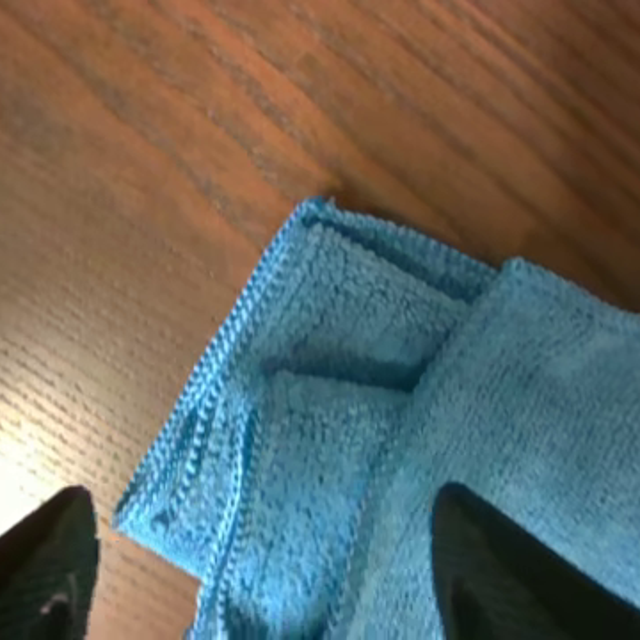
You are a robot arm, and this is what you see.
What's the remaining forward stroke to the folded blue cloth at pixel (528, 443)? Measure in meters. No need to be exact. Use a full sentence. Along the gripper's pointing direction, the folded blue cloth at pixel (528, 443) lies ahead of the fingertips by 0.04 meters.
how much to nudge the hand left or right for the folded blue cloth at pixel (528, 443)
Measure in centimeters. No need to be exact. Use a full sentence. The side offset from the fingertips to the folded blue cloth at pixel (528, 443) works out to 7 centimeters right.
